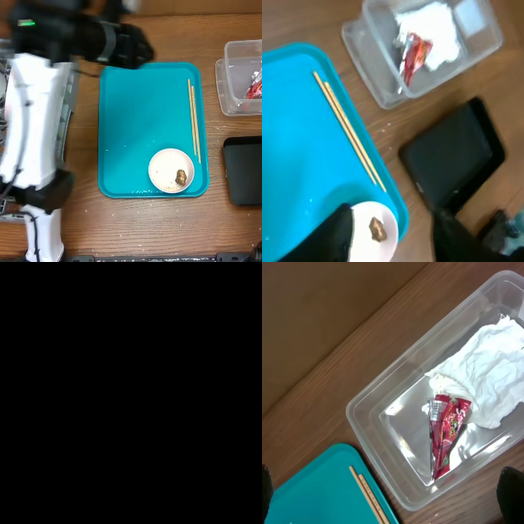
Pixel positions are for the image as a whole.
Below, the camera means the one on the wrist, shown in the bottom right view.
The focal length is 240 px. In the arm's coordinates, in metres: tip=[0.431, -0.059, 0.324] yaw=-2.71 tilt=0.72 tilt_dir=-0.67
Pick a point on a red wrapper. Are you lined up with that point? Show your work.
Red wrapper: at (445, 431)
Where the gripper would land if lowered straight down: (458, 449)
Offset right in the picture ≈ -0.013 m
Offset up in the picture ≈ 0.029 m
Picture right, in the arm's axes = (cos(yaw), sin(yaw)) = (cos(-2.71), sin(-2.71)) = (-0.908, -0.418)
Picture up, in the arm's axes = (-sin(yaw), cos(yaw)) = (0.418, -0.908)
Move = offset right * picture right + offset up * picture up = -0.013 * (-0.908, -0.418) + 0.029 * (0.418, -0.908) = (0.024, -0.021) m
Target = tip + move = (0.431, -0.059) + (0.024, -0.021) = (0.455, -0.080) m
Distance to move = sqrt(0.024^2 + (-0.021)^2) = 0.032 m
Lined up (within 0.02 m)? 0.032 >= 0.02, so no
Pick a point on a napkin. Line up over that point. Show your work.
Napkin: at (499, 379)
Where the gripper would land if lowered straight down: (458, 449)
Offset right in the picture ≈ 0.069 m
Offset up in the picture ≈ 0.109 m
Picture right, in the arm's axes = (cos(yaw), sin(yaw)) = (cos(-2.71), sin(-2.71)) = (-0.908, -0.418)
Picture up, in the arm's axes = (-sin(yaw), cos(yaw)) = (0.418, -0.908)
Move = offset right * picture right + offset up * picture up = 0.069 * (-0.908, -0.418) + 0.109 * (0.418, -0.908) = (-0.017, -0.128) m
Target = tip + move = (0.431, -0.059) + (-0.017, -0.128) = (0.414, -0.187) m
Distance to move = sqrt((-0.017)^2 + (-0.128)^2) = 0.129 m
Lined up before the move (within 0.02 m)? 0.129 >= 0.02, so no
